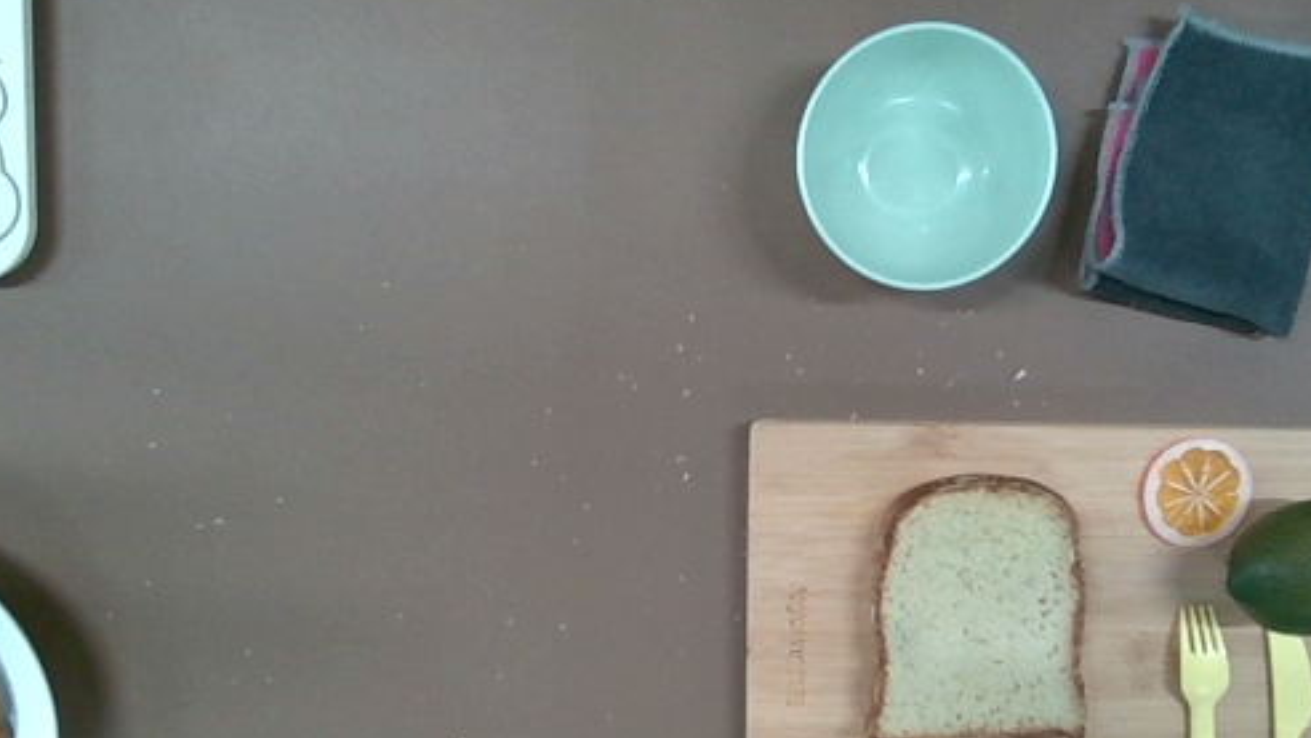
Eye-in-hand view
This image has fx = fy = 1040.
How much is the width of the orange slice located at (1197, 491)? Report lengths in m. 0.057
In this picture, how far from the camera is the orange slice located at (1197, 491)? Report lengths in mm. 533
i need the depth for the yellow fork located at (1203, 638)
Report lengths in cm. 54.2
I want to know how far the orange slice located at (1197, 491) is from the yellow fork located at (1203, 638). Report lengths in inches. 3.1
